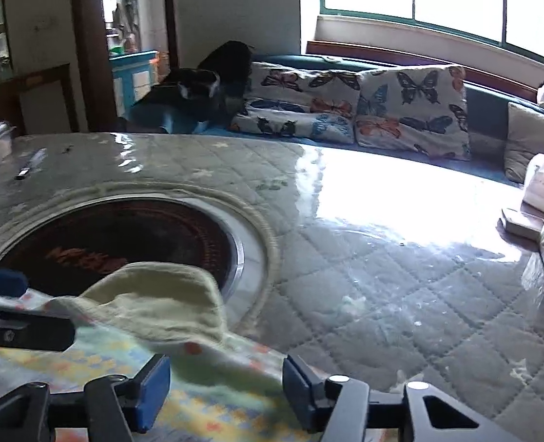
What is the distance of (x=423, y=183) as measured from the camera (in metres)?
0.437

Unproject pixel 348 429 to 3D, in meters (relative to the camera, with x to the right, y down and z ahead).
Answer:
(0.018, 0.043, 0.066)

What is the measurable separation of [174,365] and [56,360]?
0.216 ft

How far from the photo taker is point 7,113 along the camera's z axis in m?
2.374

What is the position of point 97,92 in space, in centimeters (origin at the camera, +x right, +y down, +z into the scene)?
(-129.6, -103.9, 244.9)

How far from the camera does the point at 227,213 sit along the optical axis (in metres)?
0.350

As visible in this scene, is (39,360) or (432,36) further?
(432,36)

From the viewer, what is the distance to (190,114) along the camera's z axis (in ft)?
4.953

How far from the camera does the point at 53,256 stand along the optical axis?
0.285 metres

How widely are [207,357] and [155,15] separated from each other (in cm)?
471.9

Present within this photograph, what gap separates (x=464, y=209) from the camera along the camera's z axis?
0.382 metres

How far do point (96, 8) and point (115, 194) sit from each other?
2.649 meters

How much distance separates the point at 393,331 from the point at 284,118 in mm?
1595

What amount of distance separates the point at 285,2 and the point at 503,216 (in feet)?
6.253

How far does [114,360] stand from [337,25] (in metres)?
2.677

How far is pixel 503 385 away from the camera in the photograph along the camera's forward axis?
175 millimetres

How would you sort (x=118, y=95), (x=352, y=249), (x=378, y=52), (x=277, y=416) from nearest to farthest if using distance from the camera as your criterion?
1. (x=277, y=416)
2. (x=352, y=249)
3. (x=378, y=52)
4. (x=118, y=95)

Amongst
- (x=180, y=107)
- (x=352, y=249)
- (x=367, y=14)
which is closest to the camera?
(x=352, y=249)

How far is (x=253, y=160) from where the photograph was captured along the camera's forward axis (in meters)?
0.471

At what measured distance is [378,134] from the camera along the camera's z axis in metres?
1.667

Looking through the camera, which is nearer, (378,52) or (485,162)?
(485,162)

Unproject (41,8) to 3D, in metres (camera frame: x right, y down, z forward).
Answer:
(-1.720, -1.805, 2.092)

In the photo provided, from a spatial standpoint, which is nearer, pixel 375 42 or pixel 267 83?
pixel 267 83
